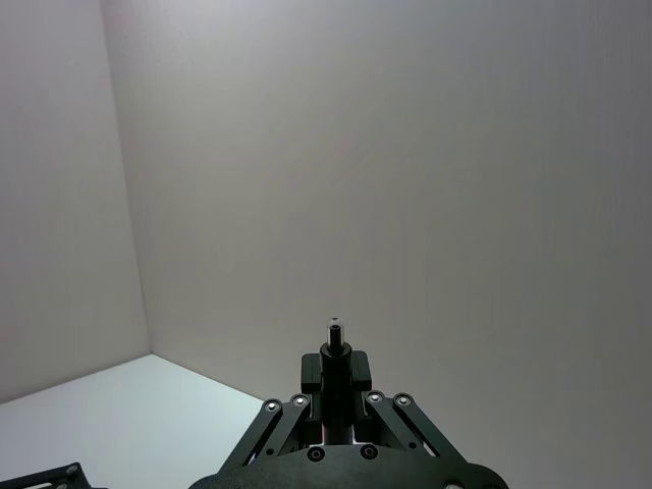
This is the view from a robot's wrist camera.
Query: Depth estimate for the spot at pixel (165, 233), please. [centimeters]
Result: 80.2
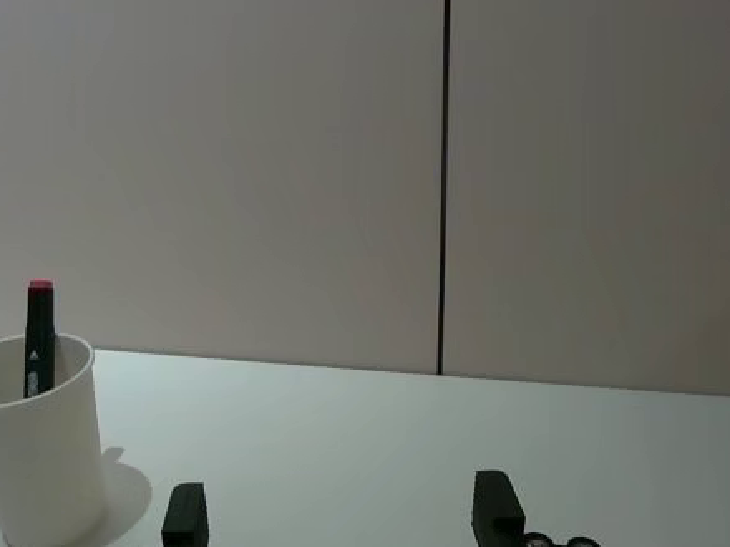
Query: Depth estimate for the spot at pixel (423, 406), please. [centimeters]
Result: 52.5
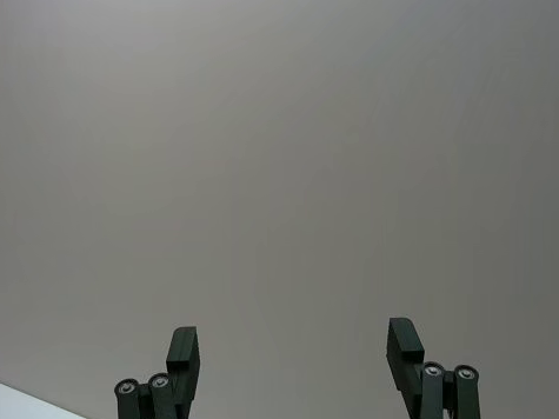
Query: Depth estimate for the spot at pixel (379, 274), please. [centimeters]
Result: 41.0
